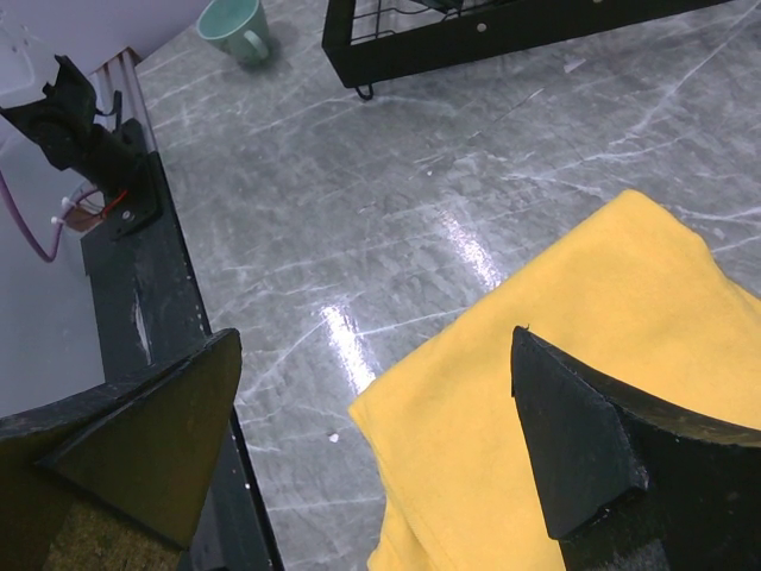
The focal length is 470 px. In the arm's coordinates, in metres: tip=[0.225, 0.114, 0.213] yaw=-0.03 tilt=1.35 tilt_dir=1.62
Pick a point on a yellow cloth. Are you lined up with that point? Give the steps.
Yellow cloth: pixel (630, 294)
Where the gripper would land if it went straight down: (476, 429)
Offset right in the picture ≈ 0.106 m
Offset up in the picture ≈ 0.076 m
Picture right, in the arm's axes = (cos(yaw), sin(yaw)) = (cos(-0.03), sin(-0.03)) = (1.000, -0.030)
Picture up, in the arm's axes = (-sin(yaw), cos(yaw)) = (0.030, 1.000)
Move = offset right * picture right + offset up * picture up = 0.106 * (1.000, -0.030) + 0.076 * (0.030, 1.000) = (0.108, 0.073) m
Goal = tip + move = (0.225, 0.114) + (0.108, 0.073) = (0.333, 0.187) m
Distance to move = sqrt(0.108^2 + 0.073^2) = 0.130 m
Lined up (within 0.02 m)? 0.130 >= 0.02, so no
